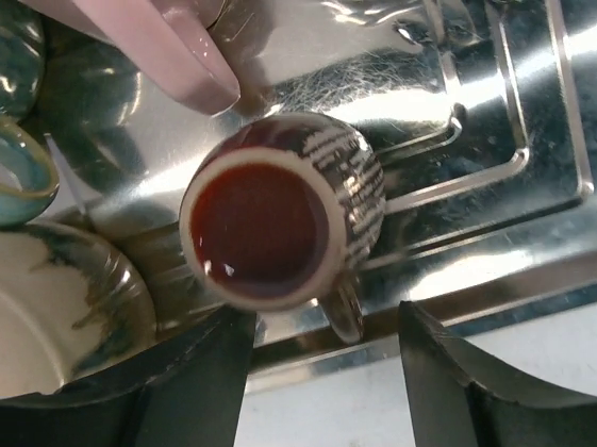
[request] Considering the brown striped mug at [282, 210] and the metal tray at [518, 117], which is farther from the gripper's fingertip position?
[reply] The metal tray
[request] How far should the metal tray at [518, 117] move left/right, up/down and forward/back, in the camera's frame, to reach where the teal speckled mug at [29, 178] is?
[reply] Left by 7.6 inches; down by 1.1 inches; back by 0.6 inches
